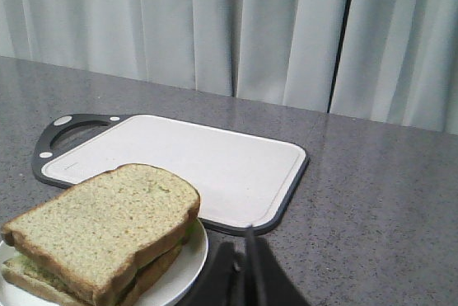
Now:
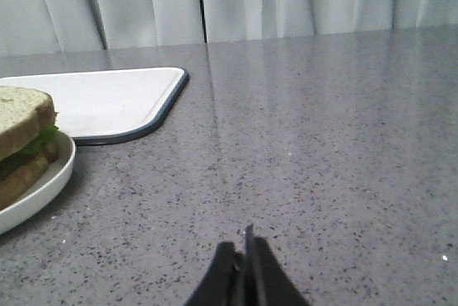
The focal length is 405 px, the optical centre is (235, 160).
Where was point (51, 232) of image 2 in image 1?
out of view
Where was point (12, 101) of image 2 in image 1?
[169, 193]
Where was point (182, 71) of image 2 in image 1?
[303, 153]
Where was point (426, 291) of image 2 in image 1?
out of view
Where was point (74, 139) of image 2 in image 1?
[203, 223]
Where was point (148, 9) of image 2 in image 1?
[282, 70]
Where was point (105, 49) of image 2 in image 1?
[233, 96]
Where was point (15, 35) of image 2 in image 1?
[160, 66]
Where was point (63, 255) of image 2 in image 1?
out of view
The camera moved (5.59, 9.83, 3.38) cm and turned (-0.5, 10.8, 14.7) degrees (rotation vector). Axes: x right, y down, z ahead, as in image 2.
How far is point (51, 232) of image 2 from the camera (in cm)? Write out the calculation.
Match in image 1: out of view, so can't triangulate
Depth ≈ 26.9 cm
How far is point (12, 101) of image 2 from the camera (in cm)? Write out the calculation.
Match in image 1: (169, 193)
Lens distortion: small
Corrected for the turn = (169, 193) rotated by (0.5, -10.8, -14.7) degrees = (99, 217)
Parallax in y = 217 − 101 = 116 px
Pixels from centre = 217 − 160 = 57 px
Depth = (focal length × move down − pixels from centre × move ahead) ÷ parallax = (405 × 9.83 − 57 × 3.38) ÷ 116 = (3981.15 − 192.66) ÷ 116 = 3788.49 ÷ 116 = 32.7 cm
